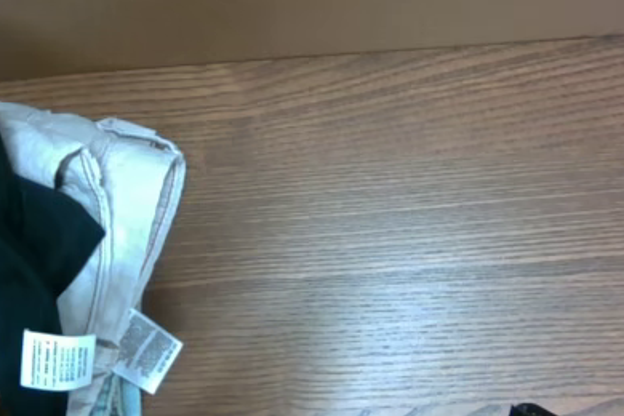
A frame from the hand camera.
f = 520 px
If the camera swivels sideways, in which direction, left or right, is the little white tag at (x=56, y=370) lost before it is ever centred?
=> right
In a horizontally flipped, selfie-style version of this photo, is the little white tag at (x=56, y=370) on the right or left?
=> right
